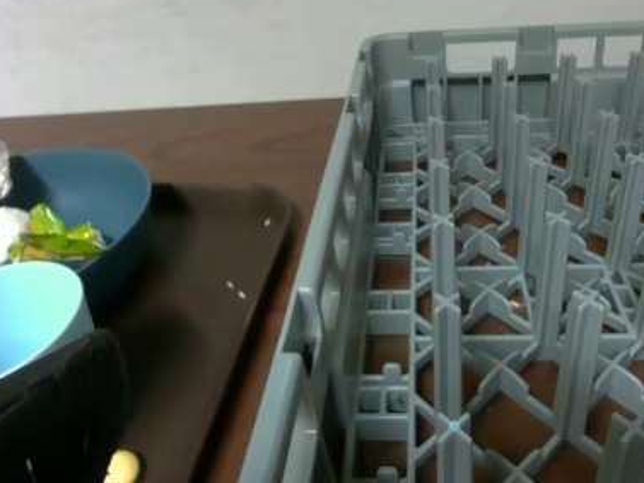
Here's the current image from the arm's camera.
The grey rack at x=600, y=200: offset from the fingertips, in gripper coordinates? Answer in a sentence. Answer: Go 5.4 in to the right, 3.8 in down and 10.0 in forward.
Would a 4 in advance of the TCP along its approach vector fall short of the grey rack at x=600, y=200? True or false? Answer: true
